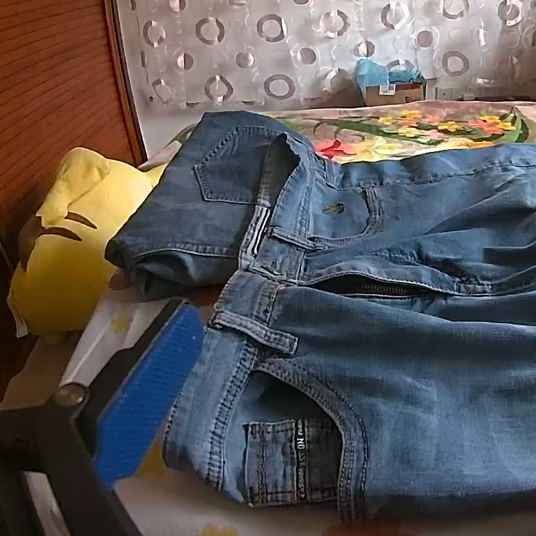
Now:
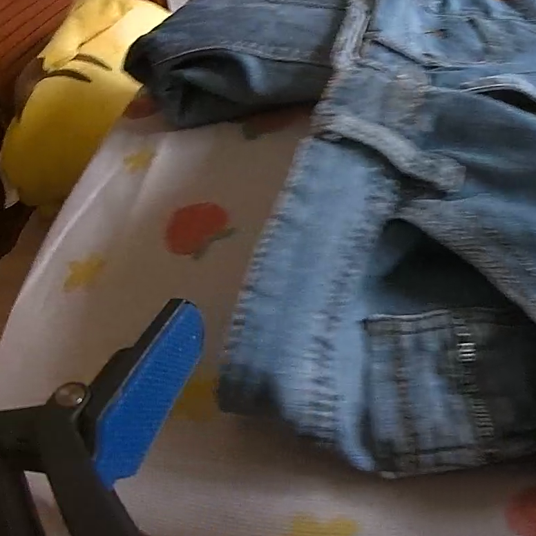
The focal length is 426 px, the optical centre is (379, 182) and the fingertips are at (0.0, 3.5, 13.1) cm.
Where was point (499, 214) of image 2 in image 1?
[320, 364]
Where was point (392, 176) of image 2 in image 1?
[253, 346]
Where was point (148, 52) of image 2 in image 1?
[120, 249]
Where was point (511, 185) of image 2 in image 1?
[333, 345]
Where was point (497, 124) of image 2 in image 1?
[323, 308]
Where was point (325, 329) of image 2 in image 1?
[217, 427]
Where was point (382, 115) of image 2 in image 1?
[251, 308]
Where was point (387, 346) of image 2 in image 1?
[256, 439]
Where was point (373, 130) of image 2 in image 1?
[242, 321]
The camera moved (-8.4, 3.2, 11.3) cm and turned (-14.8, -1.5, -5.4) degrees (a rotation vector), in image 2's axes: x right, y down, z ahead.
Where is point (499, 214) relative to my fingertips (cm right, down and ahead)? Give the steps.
Same point in image 1: (320, 364)
Lens distortion: large, but it mostly cancels out here
Without the rotation = (320, 364) rotated by (14.8, 1.5, 5.4) degrees = (324, 239)
Parallax in x = 324 - 499 = -175 px
Pixels from centre = 324 - 379 = -55 px
Depth = (focal length · move right - pixels from centre · move ahead) / parallax = (426 · (-8.4) - (-55) · 11.3) / (-175) = (-3578.4 - (-621.5)) / (-175) = -2956.9 / (-175) = 16.9 cm
Right of the camera = (x - centre x) · depth / focal length = (499 - 379) · 16.9 / 426 = 4.8 cm
Down from the camera = (y - centre y) · depth / focal length = (214 - 182) · 16.9 / 426 = 1.3 cm
From the fingertips = (right, down, depth) - fingertips = (4.8, 1.3, 16.9) - (0.0, 3.5, 13.1) = (4.8, -2.2, 3.8) cm
If I closed now, would that point be between the fingertips? no
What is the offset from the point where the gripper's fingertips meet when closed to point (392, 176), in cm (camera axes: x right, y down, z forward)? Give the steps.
Same point in image 1: (253, 346)
Lens distortion: too large to triangulate
Estimated depth ≈ 15.8 cm
Right of the camera = (x - centre x) · depth / focal length = (392 - 379) · 15.8 / 426 = 0.5 cm
Down from the camera = (y - centre y) · depth / focal length = (176 - 182) · 15.8 / 426 = -0.2 cm
From the fingertips = (right, down, depth) - fingertips = (0.5, -0.2, 15.8) - (0.0, 3.5, 13.1) = (0.5, -3.7, 2.7) cm
If I closed now, would that point be between the fingertips? no
